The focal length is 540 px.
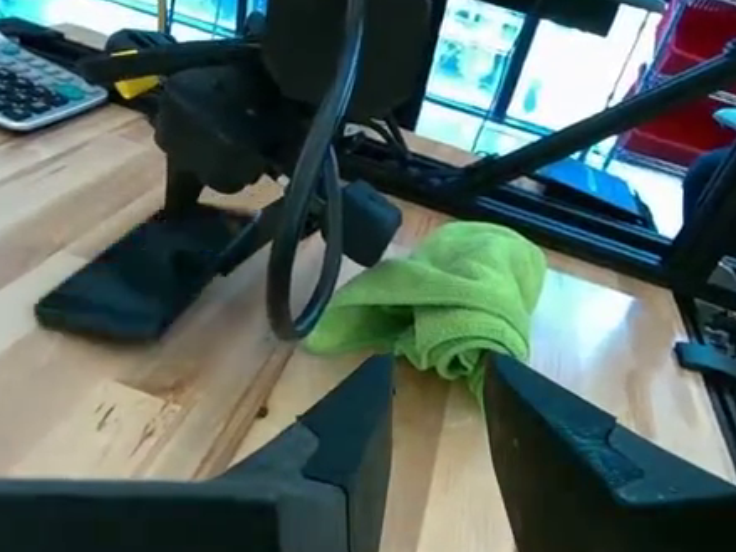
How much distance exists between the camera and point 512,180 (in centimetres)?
52.7

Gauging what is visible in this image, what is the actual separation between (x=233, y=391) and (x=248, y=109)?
15.0cm

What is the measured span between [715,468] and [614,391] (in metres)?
0.077

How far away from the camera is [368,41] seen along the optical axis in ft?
0.685

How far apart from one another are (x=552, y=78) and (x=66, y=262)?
2.722m

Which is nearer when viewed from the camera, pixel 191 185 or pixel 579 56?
pixel 191 185

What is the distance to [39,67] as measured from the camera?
535 millimetres

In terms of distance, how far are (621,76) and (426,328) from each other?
267.8 centimetres

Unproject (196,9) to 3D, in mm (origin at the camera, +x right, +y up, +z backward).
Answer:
(-972, 1521, -3166)

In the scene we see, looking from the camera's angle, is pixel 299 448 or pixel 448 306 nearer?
pixel 299 448

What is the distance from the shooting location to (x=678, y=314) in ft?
1.609

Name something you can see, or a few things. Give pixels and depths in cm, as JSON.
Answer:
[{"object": "table", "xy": [36, 385], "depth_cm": 27.8}]

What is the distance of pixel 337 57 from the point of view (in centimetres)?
21.0

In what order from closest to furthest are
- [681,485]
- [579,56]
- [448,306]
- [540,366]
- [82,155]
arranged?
1. [681,485]
2. [448,306]
3. [540,366]
4. [82,155]
5. [579,56]

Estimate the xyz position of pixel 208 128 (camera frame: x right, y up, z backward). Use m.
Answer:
(-0.072, 0.067, -0.252)

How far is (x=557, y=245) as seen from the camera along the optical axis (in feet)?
1.748

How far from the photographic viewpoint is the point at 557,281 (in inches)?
19.22

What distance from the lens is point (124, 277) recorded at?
1.100ft
